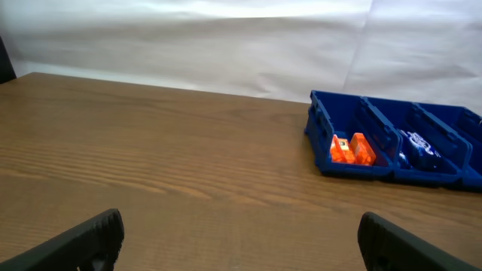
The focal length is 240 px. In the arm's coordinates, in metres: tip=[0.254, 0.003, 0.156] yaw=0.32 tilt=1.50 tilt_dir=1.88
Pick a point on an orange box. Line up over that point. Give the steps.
Orange box: pixel (365, 156)
Going straight down, the gripper lands: below the picture
Gap right in the picture ≈ 0.196 m
Gap up in the picture ≈ 0.247 m
Picture right, in the arm's axes = (cos(yaw), sin(yaw)) = (cos(0.32), sin(0.32)) = (0.949, 0.315)
Picture up, in the arm's axes = (-sin(yaw), cos(yaw)) = (-0.315, 0.949)
Move = gap right × picture right + gap up × picture up = 0.196 × (0.949, 0.315) + 0.247 × (-0.315, 0.949) = (0.108, 0.296) m
Target = tip + move = (0.254, 0.003) + (0.108, 0.296) = (0.362, 0.299) m
Distance to move = √(0.108² + 0.296²) = 0.315 m
Lined up before moving (within 0.02 m)? 0.315 ≥ 0.02, so no
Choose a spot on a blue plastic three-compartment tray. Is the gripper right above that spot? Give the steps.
Blue plastic three-compartment tray: pixel (343, 115)
Going straight down, the gripper lands: below the picture
Gap right in the picture ≈ 0.200 m
Gap up in the picture ≈ 0.373 m
Picture right, in the arm's axes = (cos(yaw), sin(yaw)) = (cos(0.32), sin(0.32)) = (0.949, 0.315)
Picture up, in the arm's axes = (-sin(yaw), cos(yaw)) = (-0.315, 0.949)
Move = gap right × picture right + gap up × picture up = 0.200 × (0.949, 0.315) + 0.373 × (-0.315, 0.949) = (0.072, 0.417) m
Target = tip + move = (0.254, 0.003) + (0.072, 0.417) = (0.326, 0.420) m
Distance to move = √(0.072² + 0.417²) = 0.423 m
Lined up (within 0.02 m)? 0.423 ≥ 0.02, so no
